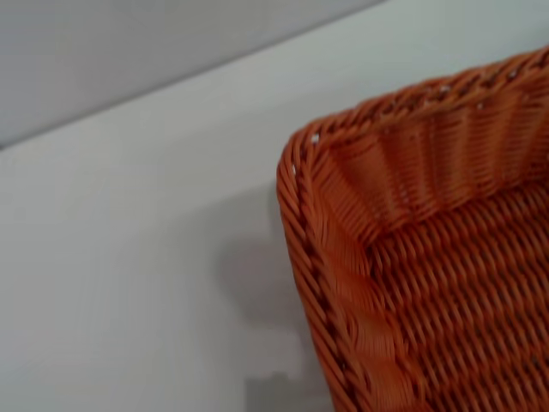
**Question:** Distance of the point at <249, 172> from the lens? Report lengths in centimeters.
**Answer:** approx. 35.3 centimeters

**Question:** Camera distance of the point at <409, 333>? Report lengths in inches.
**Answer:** approx. 11.1 inches

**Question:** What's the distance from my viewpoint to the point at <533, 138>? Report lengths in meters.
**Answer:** approx. 0.288 meters

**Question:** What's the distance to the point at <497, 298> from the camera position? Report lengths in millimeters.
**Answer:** approx. 289 millimeters

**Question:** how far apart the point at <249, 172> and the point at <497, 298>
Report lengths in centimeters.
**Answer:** approx. 16.9 centimeters

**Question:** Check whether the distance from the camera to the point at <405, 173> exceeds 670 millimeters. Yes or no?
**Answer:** no

